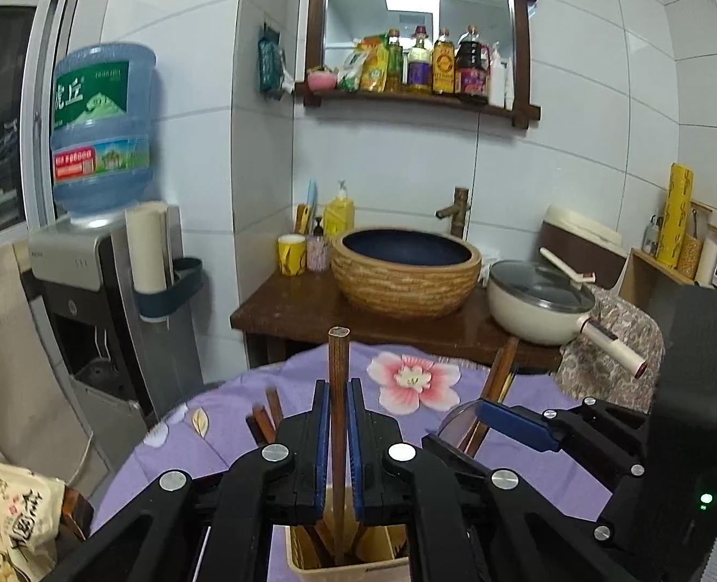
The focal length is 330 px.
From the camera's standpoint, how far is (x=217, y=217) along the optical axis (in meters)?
0.719

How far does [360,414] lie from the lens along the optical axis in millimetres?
96

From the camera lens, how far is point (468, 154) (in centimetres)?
94.4

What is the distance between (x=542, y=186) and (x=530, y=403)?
769 millimetres

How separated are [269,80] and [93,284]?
24.14 inches

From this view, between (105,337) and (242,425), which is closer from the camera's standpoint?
(242,425)

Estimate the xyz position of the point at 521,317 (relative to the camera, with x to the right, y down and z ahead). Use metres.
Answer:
(0.354, 0.054, 0.657)

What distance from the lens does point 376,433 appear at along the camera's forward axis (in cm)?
8.9

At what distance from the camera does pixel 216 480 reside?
70 millimetres

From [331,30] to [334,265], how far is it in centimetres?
80.2

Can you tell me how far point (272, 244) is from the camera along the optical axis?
961 mm

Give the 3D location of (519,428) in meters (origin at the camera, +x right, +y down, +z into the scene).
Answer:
(0.087, 0.072, 0.152)

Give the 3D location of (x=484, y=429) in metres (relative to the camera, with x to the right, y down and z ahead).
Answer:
(0.093, 0.100, 0.214)

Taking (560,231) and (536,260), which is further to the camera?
(536,260)

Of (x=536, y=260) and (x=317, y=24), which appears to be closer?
(x=317, y=24)

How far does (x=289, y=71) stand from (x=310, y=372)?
89.2 cm

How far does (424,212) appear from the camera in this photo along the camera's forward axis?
1.038 m

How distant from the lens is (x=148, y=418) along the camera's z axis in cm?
65.3

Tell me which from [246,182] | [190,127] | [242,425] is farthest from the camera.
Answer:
[246,182]

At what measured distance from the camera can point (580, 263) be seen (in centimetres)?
77.1

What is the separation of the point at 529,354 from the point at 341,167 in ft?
2.546

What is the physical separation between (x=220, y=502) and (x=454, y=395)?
518 millimetres

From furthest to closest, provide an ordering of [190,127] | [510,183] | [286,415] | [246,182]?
[510,183] > [246,182] > [190,127] > [286,415]
